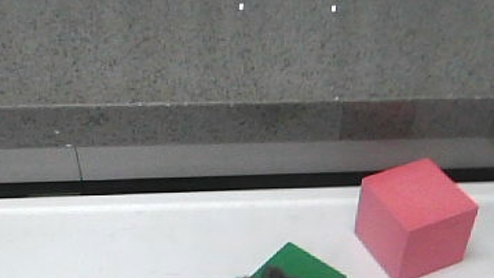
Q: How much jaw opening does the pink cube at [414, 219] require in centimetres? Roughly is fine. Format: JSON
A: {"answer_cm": 9}
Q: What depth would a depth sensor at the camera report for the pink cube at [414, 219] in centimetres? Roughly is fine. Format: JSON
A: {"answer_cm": 47}
